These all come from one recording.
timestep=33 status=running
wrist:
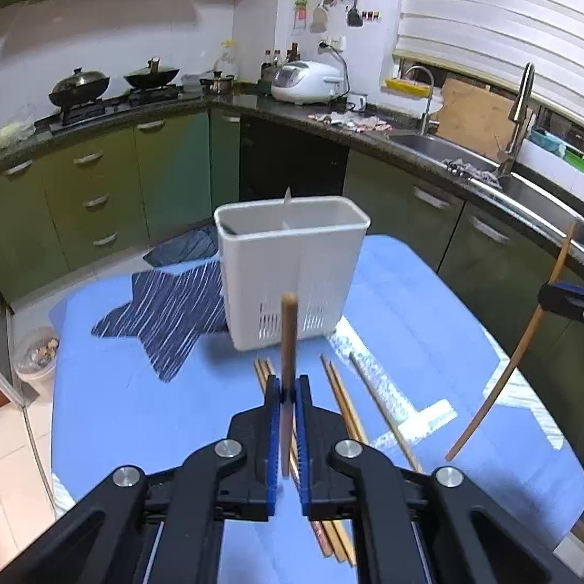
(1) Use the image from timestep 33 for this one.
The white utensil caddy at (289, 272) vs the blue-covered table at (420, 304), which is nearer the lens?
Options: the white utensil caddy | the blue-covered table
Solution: the white utensil caddy
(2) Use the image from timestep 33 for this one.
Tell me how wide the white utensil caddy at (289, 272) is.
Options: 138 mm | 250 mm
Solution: 138 mm
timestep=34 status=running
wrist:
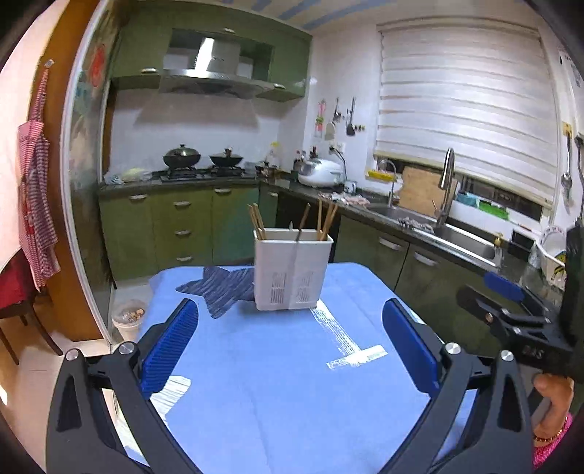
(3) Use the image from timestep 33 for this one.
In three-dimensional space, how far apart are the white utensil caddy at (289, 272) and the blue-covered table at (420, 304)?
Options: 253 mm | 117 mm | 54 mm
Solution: 253 mm
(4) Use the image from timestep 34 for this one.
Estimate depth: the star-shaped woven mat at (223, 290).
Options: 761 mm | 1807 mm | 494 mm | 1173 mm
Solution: 494 mm
